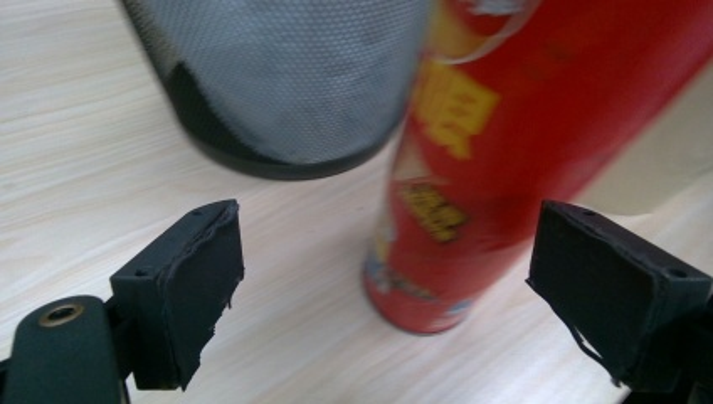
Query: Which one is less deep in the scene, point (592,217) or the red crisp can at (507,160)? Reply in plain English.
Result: Going with point (592,217).
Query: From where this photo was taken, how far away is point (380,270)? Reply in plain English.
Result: 18.3 cm.
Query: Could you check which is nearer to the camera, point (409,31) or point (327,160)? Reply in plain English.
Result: Point (409,31) is in front.
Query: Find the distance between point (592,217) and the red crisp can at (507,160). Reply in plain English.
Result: It comes to 2.8 cm.
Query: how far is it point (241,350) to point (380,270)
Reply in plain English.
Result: roughly 8.6 cm
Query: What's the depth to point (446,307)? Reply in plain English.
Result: Close to 17.3 cm.
